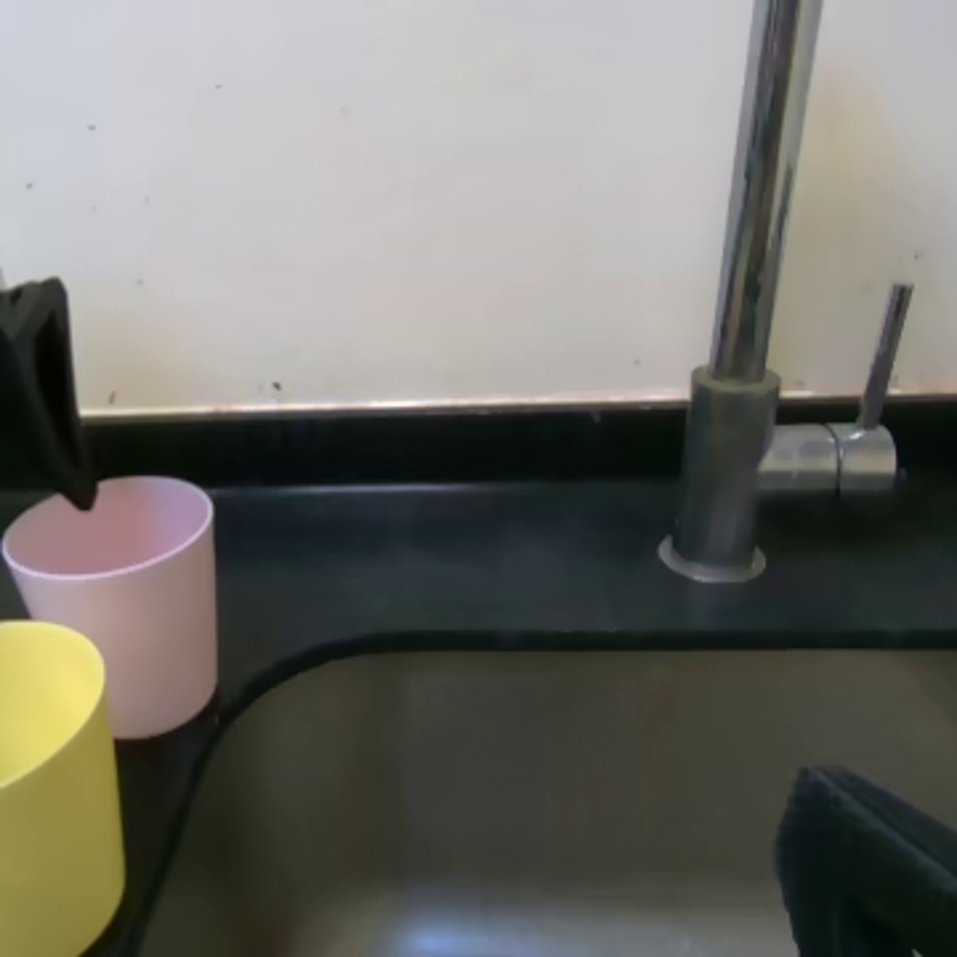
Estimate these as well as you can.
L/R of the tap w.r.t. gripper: Right
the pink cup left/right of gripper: Left
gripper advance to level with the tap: 26 centimetres
